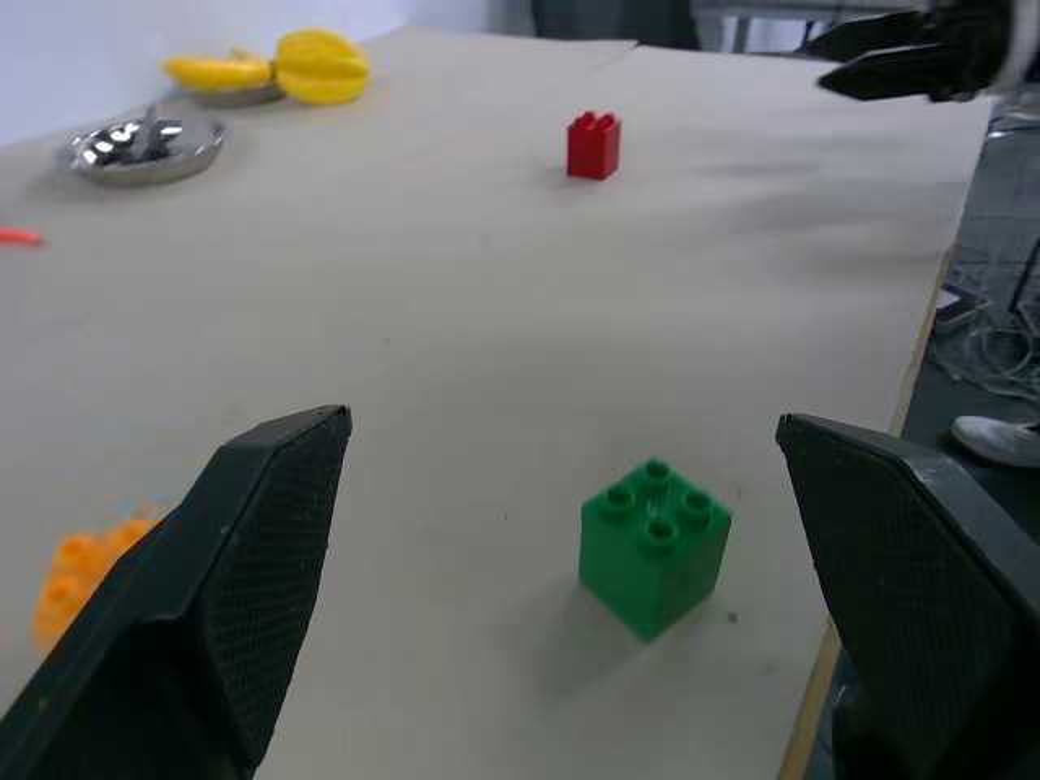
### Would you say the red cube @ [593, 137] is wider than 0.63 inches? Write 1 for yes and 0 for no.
1

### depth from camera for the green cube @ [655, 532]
7.1 inches

